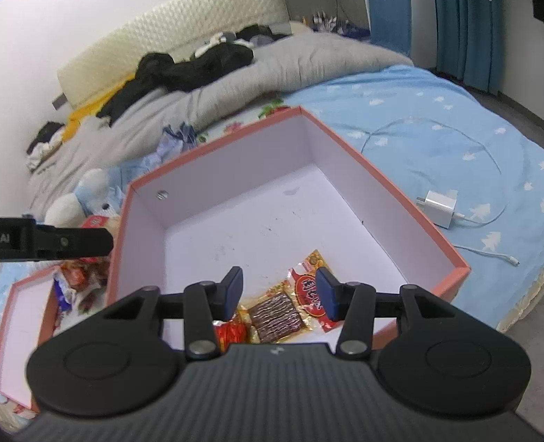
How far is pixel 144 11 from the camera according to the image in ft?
4.002

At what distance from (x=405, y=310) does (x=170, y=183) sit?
399mm

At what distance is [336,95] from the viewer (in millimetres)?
600

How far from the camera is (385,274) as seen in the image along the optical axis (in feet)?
0.921

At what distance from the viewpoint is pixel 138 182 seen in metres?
0.378

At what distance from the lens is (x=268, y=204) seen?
1.378 ft

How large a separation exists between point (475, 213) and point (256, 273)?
32.4 cm

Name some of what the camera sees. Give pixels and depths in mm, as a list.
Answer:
- box (378, 176): 232 mm
- charger (439, 206): 280 mm

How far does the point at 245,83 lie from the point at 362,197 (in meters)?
0.523

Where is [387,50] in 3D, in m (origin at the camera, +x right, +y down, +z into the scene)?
(0.372, -0.552, 0.643)

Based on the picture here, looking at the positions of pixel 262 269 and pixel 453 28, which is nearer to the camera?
pixel 262 269

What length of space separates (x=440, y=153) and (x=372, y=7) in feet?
4.930

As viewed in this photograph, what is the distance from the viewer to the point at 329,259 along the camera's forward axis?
0.323 metres

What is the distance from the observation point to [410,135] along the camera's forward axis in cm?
43.2

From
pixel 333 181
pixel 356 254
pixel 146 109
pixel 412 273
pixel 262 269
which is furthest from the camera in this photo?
pixel 146 109

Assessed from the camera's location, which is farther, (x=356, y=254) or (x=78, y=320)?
(x=78, y=320)

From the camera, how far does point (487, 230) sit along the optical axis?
26.0 centimetres

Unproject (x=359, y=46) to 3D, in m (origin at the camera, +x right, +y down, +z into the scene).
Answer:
(0.288, -0.579, 0.679)
